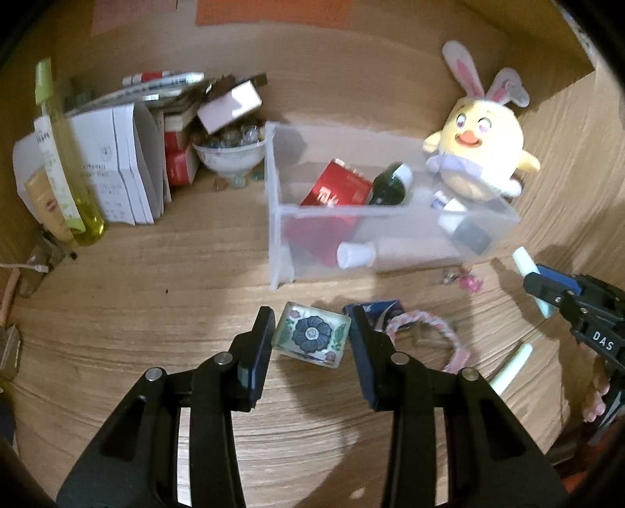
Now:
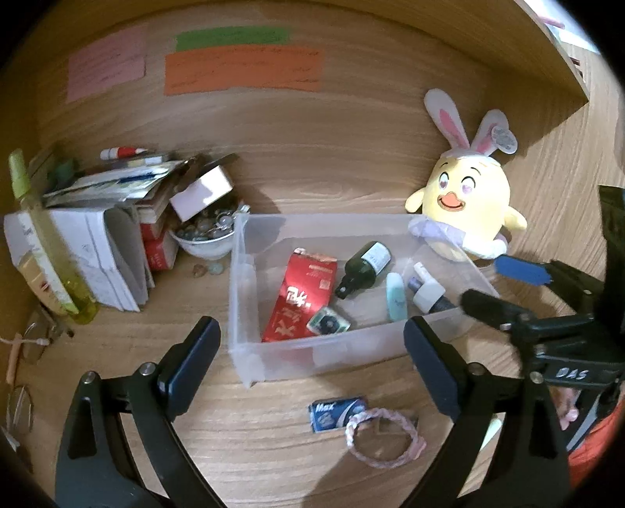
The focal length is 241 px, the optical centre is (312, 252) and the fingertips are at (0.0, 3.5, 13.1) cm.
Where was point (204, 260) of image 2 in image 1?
[225, 176]
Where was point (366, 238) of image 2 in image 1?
[392, 160]
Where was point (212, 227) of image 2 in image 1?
[239, 139]
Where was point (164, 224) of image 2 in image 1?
[188, 138]
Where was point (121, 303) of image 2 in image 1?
[134, 216]
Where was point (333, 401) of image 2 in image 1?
[369, 303]
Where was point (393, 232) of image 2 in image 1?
[413, 166]
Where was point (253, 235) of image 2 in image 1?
[281, 146]
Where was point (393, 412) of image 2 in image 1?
[433, 316]
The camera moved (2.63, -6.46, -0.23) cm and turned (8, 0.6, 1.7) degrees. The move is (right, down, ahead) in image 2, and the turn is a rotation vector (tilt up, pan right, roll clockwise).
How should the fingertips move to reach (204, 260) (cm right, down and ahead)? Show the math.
In image 1: (225, 176)
Lens distortion: too large to triangulate
Depth by eye ≈ 30.2 cm
Right of the camera ≈ -14.6 cm
Down from the camera ≈ 1.0 cm
From the fingertips = (right, down, depth) - fingertips = (-14.6, 1.0, 30.2) - (0.0, 3.5, 13.1) = (-14.6, -2.5, 17.1) cm
Would the fingertips close on that exact spot? no
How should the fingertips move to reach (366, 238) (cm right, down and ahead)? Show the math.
In image 1: (392, 160)
Lens distortion: too large to triangulate
Depth by eye ≈ 31.6 cm
Right of the camera = (x - centre x) · depth / focal length = (366 - 312) · 31.6 / 241 = 7.1 cm
Down from the camera = (y - centre y) · depth / focal length = (238 - 252) · 31.6 / 241 = -1.8 cm
From the fingertips = (right, down, depth) - fingertips = (7.1, -1.8, 31.6) - (0.0, 3.5, 13.1) = (7.1, -5.3, 18.5) cm
Would the fingertips close on that exact spot? no
